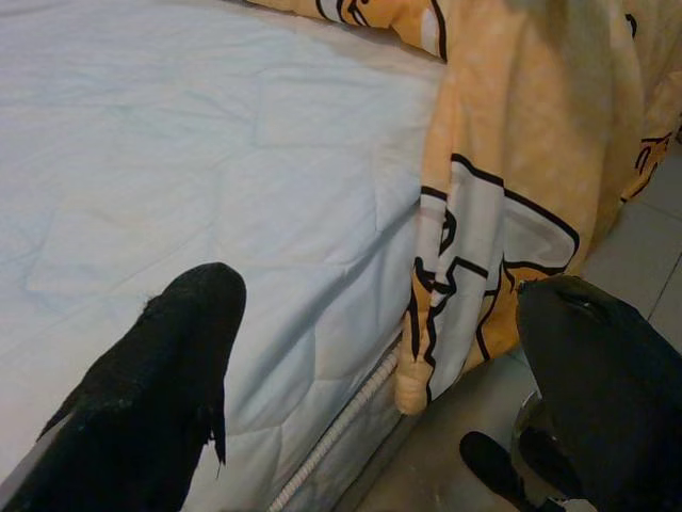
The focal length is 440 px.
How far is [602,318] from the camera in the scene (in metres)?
0.076

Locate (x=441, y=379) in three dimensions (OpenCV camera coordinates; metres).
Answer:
(0.082, 0.103, 0.371)

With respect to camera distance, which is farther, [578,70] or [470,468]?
[470,468]

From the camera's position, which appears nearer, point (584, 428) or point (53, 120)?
point (584, 428)

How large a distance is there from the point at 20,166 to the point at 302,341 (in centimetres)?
27.7

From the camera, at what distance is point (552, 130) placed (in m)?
0.348

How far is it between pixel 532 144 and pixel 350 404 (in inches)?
9.86

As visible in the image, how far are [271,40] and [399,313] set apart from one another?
0.289m

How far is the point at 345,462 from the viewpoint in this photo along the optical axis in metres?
0.375

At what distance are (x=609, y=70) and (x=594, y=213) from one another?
0.123m

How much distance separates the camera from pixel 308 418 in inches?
11.23

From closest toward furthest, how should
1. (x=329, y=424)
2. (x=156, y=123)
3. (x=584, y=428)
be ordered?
(x=584, y=428) < (x=329, y=424) < (x=156, y=123)

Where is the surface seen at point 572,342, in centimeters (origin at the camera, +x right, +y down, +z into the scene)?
(4.2, 1.6, 8.1)

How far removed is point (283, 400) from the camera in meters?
0.270

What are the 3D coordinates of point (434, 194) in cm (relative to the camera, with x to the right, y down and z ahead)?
(6.7, -4.7, 32.8)

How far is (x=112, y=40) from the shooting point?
0.442 meters

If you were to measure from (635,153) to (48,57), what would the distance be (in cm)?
56.6

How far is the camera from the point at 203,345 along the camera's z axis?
0.076 meters

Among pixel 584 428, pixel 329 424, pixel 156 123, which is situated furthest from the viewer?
pixel 156 123

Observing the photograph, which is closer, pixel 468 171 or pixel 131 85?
pixel 468 171

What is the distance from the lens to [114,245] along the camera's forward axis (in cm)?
30.6

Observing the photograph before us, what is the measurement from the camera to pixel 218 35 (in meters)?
0.430

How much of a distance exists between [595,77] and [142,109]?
37.2 cm
